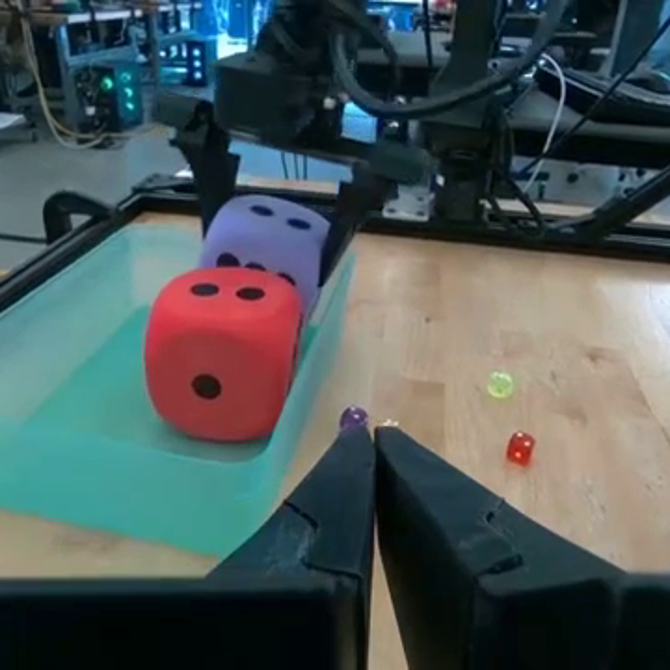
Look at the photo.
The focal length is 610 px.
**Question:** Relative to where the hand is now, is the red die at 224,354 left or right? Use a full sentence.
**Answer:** To reach the red die at 224,354, the hand has to go left.

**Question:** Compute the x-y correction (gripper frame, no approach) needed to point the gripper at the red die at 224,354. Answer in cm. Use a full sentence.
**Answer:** In the gripper's frame, pointing the fingers straight at the red die at 224,354 calls for a shift of 5.7 centimetres to the left and 5.6 centimetres down.

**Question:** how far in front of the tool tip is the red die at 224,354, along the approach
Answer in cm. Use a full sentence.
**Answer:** The gripper's remaining advance to be level with the red die at 224,354 is 19.1 centimetres.

